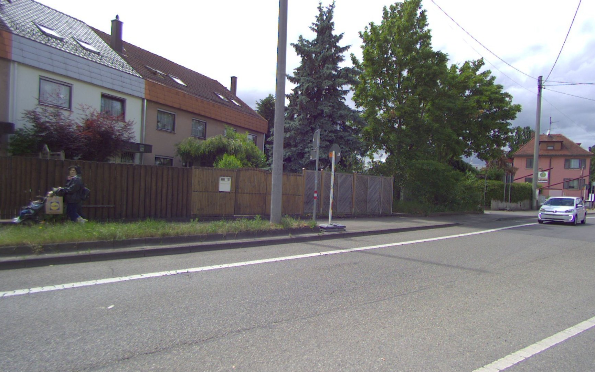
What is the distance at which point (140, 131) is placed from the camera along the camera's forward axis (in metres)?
19.0

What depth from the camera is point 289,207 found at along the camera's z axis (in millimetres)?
13793

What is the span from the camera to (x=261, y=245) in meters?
8.62

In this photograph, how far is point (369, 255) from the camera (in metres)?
7.72

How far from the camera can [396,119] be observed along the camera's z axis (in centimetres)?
1912

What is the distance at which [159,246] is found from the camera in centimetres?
731

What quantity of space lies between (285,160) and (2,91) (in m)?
12.1

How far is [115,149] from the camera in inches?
567

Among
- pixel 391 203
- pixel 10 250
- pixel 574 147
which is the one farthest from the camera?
pixel 574 147

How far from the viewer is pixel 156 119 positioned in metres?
20.2

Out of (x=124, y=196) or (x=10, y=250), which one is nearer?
(x=10, y=250)

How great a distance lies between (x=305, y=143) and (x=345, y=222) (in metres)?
5.14

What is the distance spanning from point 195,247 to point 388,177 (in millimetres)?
11783

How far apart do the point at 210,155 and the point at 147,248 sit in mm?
12990

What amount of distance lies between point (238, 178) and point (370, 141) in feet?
37.2

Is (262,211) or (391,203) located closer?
(262,211)

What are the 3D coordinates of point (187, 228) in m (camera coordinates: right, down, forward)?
(-2.70, 1.00, 8.20)

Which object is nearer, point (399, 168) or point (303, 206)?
point (303, 206)

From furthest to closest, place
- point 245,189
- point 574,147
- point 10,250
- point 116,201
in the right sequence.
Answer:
point 574,147 > point 245,189 > point 116,201 > point 10,250

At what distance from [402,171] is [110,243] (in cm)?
1521

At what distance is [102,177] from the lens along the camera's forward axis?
995 cm

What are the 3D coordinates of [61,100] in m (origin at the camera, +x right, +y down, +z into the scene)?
(-9.13, -3.18, 12.91)

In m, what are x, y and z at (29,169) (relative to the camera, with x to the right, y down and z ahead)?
(-7.22, -0.42, 8.94)
